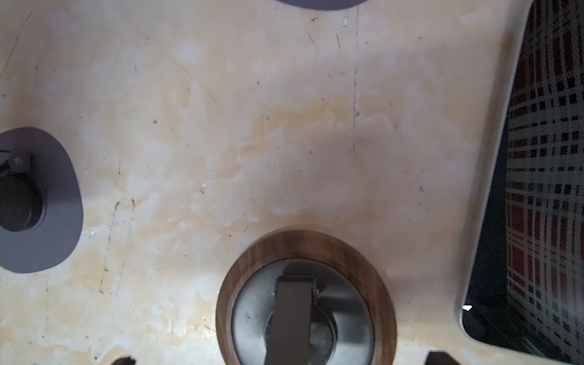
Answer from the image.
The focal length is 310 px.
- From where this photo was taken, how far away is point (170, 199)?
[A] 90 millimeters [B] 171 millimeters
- B
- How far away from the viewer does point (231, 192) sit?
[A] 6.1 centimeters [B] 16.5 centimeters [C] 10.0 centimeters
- B
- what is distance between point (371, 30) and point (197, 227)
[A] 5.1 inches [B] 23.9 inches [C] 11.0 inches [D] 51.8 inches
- A
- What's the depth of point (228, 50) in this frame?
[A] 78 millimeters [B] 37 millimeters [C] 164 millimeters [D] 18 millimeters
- C
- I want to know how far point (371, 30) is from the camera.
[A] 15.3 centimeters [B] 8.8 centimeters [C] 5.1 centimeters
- A
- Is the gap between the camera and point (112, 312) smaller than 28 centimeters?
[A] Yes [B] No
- A
